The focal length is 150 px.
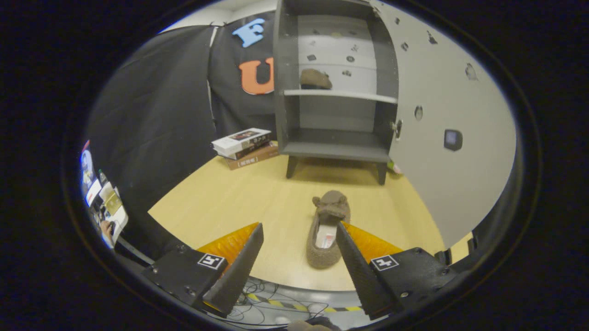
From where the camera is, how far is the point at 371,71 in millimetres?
453

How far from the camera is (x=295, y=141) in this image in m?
0.540

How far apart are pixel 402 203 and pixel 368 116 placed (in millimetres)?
481

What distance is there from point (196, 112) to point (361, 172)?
1.104m

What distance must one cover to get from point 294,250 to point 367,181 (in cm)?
40.0

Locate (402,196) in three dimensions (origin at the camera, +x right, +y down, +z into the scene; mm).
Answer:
(365, 99, 437)

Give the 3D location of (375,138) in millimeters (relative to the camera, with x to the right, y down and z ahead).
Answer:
(328, -166, 582)

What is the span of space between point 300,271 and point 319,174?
1.343 feet

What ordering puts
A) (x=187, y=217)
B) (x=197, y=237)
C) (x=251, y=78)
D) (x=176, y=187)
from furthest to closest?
(x=251, y=78) → (x=176, y=187) → (x=187, y=217) → (x=197, y=237)

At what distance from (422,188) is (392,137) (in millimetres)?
237

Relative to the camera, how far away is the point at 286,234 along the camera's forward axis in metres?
0.323

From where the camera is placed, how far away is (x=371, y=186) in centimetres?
50.5

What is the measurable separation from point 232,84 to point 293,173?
2.706 ft

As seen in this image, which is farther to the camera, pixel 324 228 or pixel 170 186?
pixel 170 186

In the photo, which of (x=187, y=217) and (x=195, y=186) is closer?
(x=187, y=217)

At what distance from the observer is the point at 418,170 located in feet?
0.823

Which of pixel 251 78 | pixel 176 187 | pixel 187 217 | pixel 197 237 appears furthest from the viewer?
pixel 251 78

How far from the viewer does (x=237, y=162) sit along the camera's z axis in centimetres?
61.6

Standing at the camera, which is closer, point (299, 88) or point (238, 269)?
point (238, 269)

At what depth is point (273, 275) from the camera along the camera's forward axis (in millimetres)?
223

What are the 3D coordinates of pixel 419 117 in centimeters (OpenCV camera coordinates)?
(26.1, -13.5, 22.9)

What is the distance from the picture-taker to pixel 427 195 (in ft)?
0.684

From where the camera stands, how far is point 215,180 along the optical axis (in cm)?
54.2
